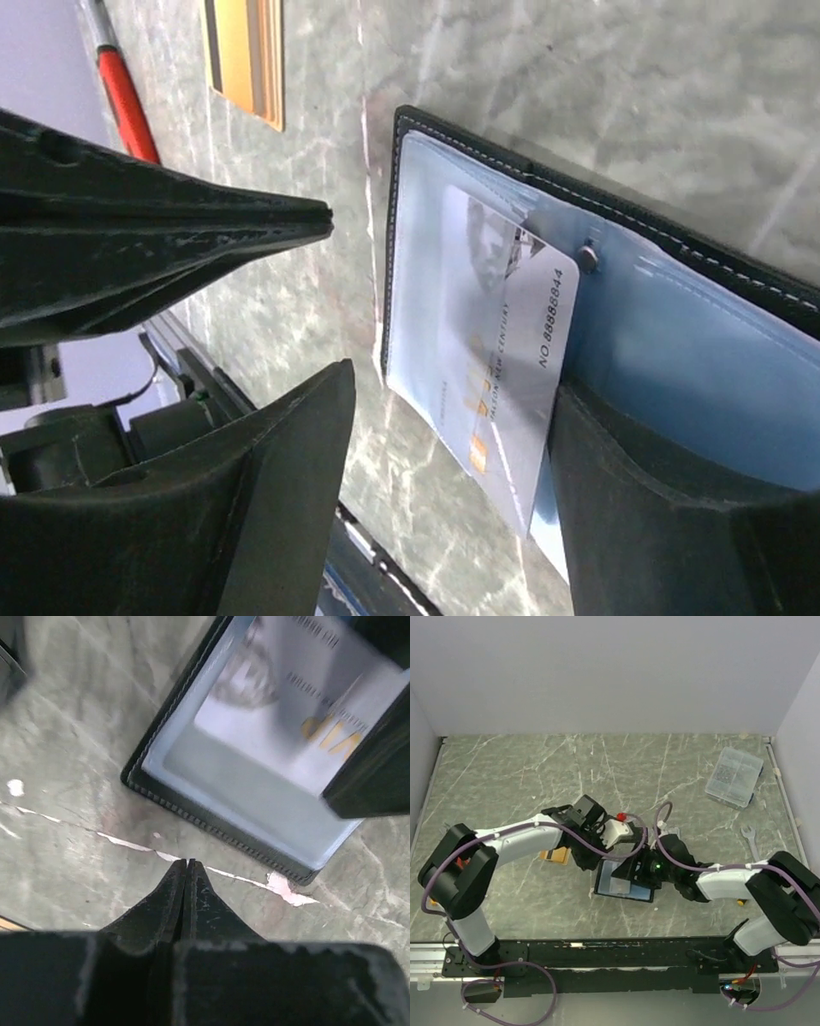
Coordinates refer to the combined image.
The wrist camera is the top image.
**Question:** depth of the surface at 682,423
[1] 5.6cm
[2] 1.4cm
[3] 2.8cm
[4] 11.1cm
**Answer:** 4

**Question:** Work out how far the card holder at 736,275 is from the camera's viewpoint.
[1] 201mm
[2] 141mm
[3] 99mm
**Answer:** 3

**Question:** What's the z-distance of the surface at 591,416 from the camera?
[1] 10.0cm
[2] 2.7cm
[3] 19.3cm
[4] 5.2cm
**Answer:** 1

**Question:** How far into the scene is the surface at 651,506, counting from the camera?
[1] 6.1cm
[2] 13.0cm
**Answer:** 1

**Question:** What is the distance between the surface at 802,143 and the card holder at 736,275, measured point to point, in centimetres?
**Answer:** 2.5cm

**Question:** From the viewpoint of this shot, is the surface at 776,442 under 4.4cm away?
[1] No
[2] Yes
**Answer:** 1

